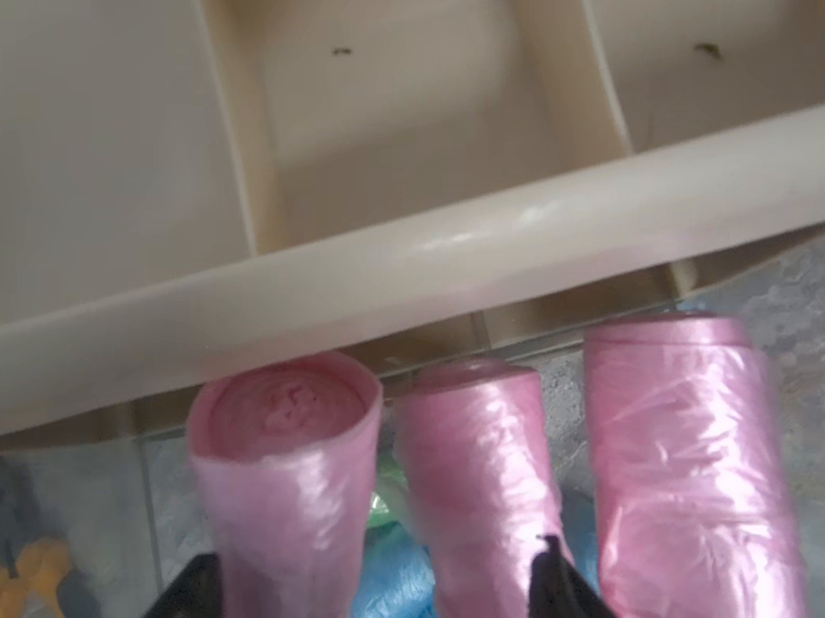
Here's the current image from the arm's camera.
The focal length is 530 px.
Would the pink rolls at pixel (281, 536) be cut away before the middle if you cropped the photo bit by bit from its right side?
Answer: No.
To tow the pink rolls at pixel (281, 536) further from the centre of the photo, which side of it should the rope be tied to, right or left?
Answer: Left.
